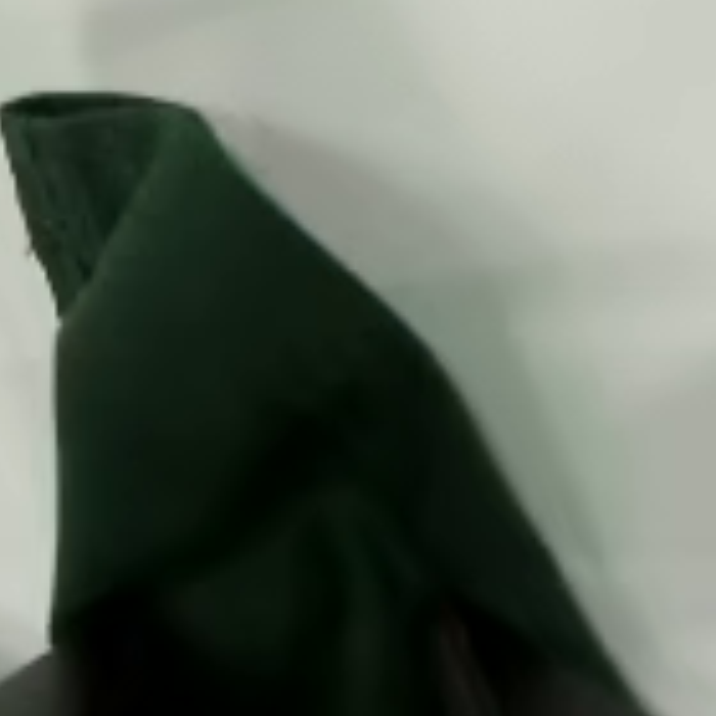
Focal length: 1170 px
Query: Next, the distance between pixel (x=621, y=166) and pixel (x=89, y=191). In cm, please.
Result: about 8.2 centimetres
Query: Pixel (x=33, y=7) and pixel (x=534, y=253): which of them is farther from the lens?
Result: pixel (x=33, y=7)
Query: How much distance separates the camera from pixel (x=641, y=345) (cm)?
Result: about 14.0 centimetres
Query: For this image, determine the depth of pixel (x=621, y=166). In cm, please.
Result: about 13.3 centimetres
